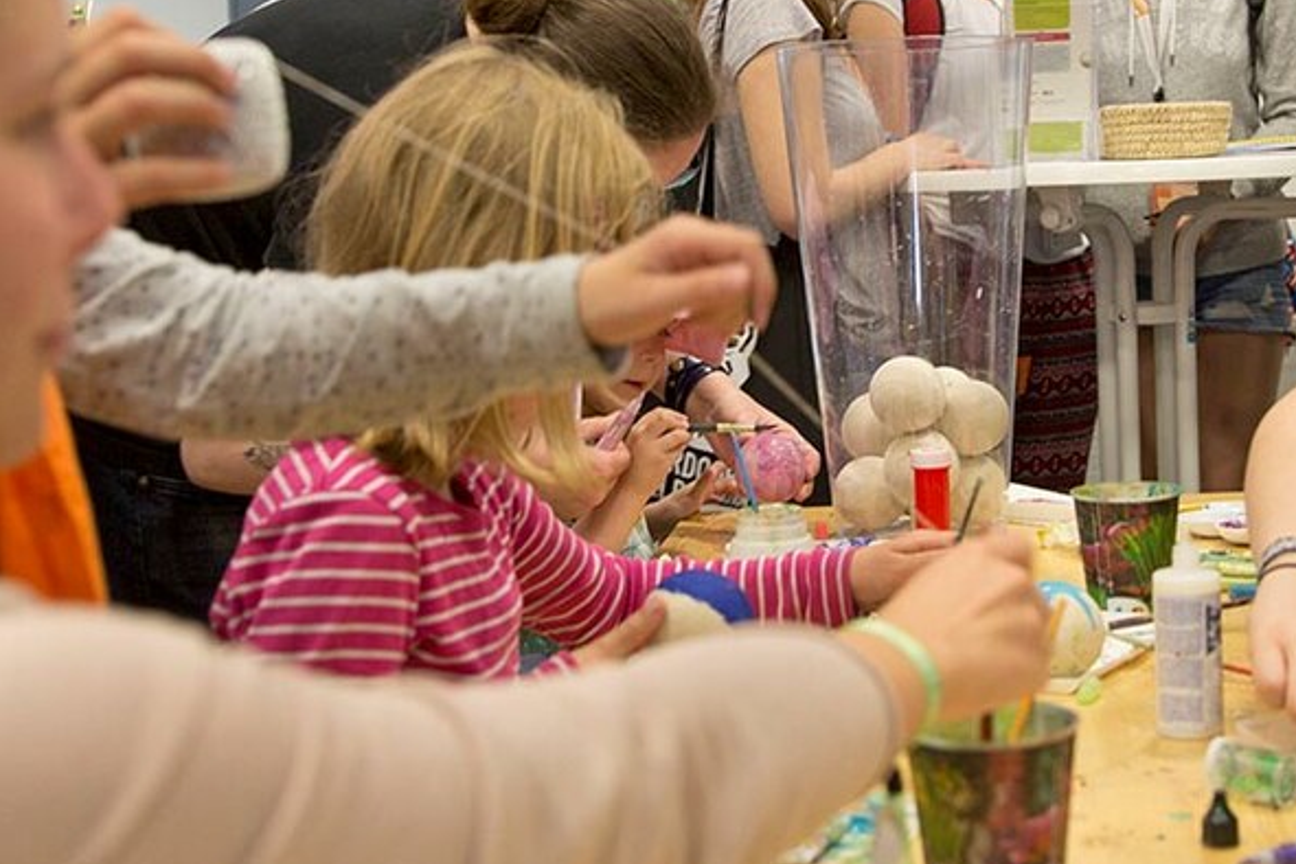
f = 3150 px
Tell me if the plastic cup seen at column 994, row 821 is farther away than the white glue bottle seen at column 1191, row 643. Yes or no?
no

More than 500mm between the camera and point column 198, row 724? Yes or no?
yes

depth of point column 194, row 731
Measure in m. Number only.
1.152

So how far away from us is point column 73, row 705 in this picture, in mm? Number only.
1137

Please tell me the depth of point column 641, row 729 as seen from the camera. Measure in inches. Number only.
49.2

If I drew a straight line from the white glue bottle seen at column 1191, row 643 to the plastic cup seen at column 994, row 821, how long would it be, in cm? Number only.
39.9

